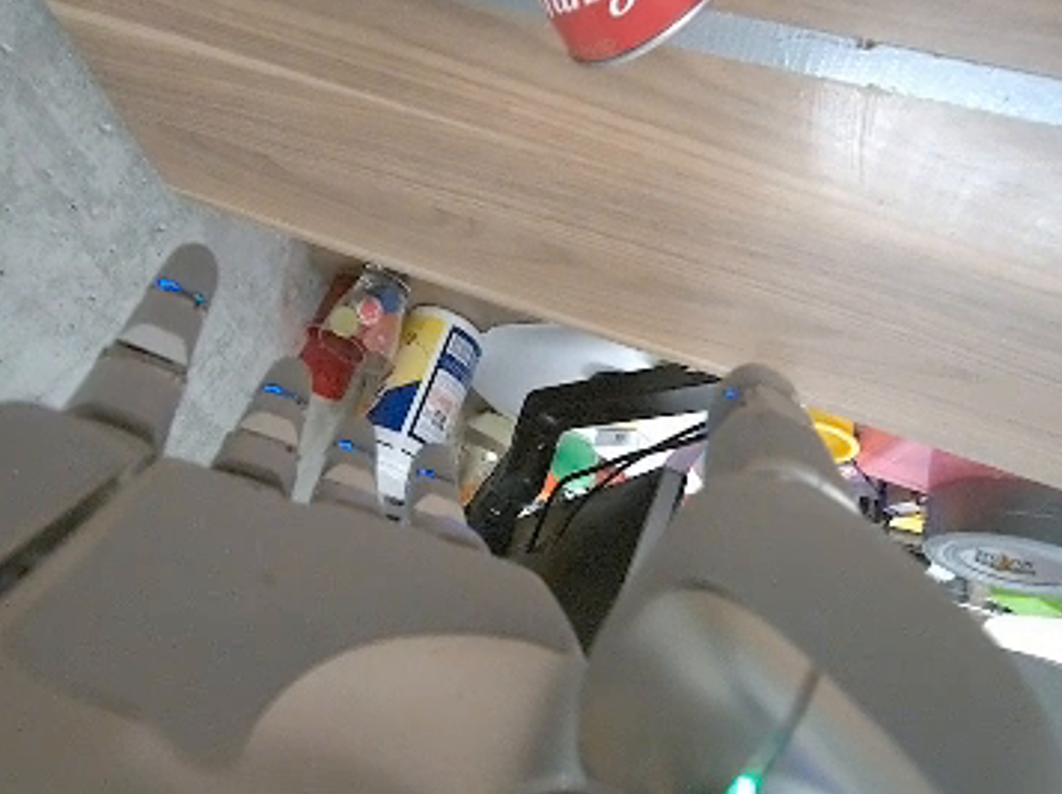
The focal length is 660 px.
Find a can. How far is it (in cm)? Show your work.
Position in the image: (429, 373)
Endpoints: (381, 389), (458, 419)
Span in pixels = sqrt((458 - 381)**2 + (419 - 389)**2) = 83 px
Actual span ~ 9.9 cm
Depth = focal length * actual span / span in pixels = 660 * 9.9 / 83 = 78.7 cm
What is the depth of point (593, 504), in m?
0.736
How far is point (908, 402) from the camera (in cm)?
41.8
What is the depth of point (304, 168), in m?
0.456
